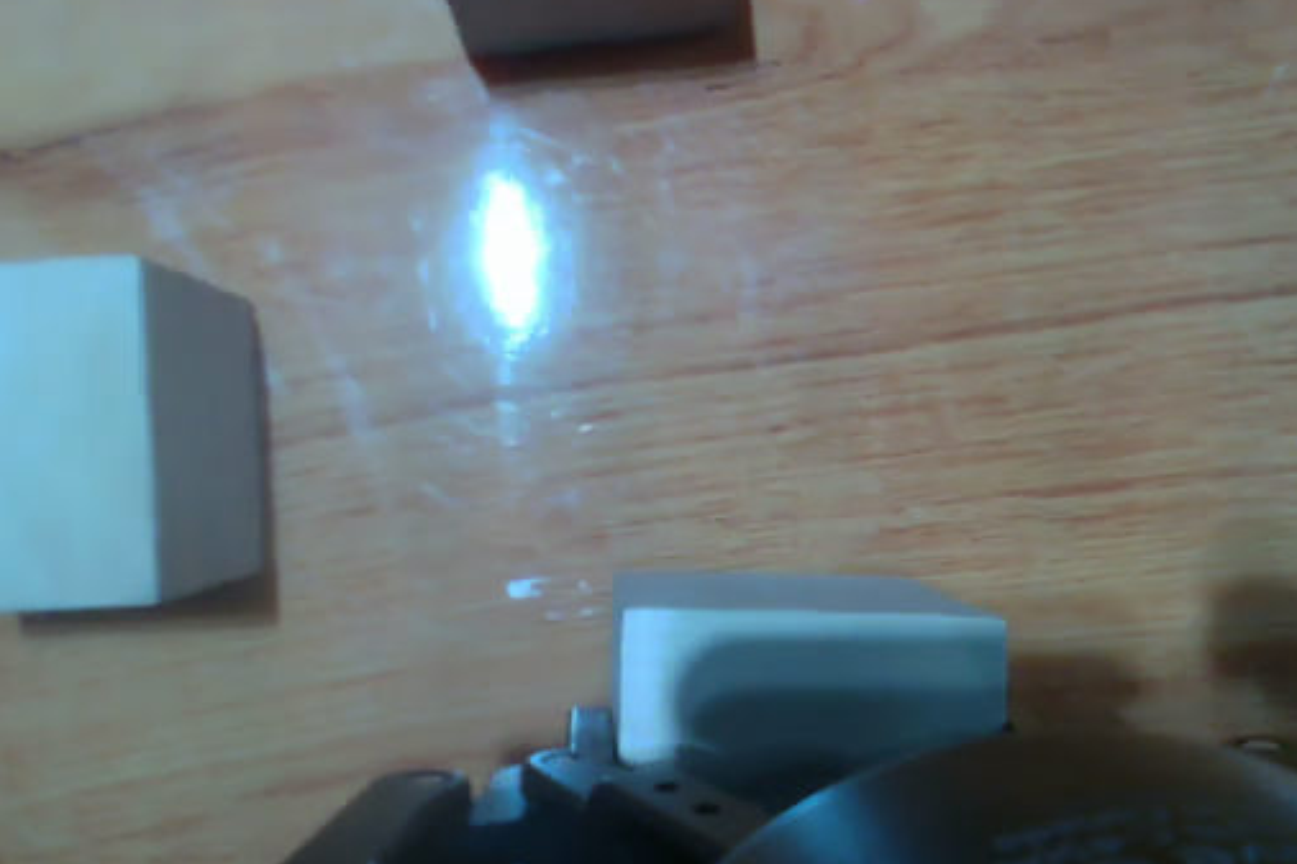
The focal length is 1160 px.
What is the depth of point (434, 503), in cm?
26.0
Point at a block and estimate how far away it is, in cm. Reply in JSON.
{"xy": [44, 403], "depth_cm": 20.2}
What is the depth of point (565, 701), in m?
0.26
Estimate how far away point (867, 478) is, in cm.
25.7
